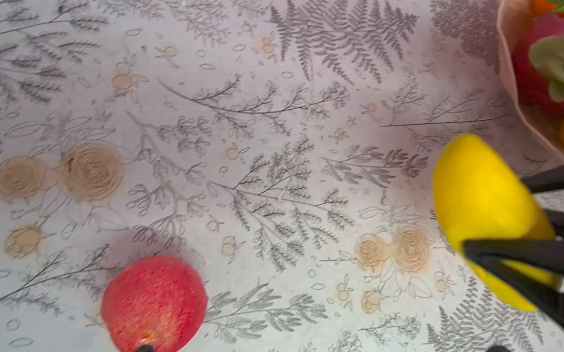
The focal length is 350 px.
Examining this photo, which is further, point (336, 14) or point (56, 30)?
point (336, 14)

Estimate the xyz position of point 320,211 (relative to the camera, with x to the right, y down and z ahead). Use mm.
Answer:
(33, 27, 288)

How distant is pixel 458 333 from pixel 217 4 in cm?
33.8

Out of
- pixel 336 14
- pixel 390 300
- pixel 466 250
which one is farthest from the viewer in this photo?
pixel 336 14

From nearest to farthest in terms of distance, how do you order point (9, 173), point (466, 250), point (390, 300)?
1. point (466, 250)
2. point (9, 173)
3. point (390, 300)

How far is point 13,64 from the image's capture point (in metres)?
0.26

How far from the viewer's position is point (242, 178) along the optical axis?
27.9 cm

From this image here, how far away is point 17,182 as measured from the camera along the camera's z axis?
0.821 ft

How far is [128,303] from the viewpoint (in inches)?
8.22

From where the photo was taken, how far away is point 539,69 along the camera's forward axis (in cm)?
28.2

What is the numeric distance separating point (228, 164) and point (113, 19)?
0.13 meters

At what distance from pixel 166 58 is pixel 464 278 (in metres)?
0.31

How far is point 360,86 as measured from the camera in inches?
12.26

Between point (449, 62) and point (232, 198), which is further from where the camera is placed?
point (449, 62)

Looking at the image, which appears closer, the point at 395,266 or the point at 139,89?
the point at 139,89

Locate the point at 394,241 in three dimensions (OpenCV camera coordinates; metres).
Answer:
(0.100, 0.054, 0.297)

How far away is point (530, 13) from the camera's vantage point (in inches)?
13.28

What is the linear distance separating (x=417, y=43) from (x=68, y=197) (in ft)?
1.05

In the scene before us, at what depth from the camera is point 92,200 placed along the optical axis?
257mm

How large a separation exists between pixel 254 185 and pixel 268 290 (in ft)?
0.25

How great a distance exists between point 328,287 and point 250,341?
68mm

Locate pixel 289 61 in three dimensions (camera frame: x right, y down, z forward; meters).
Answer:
(0.008, -0.093, 0.300)

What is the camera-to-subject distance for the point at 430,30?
1.111 ft
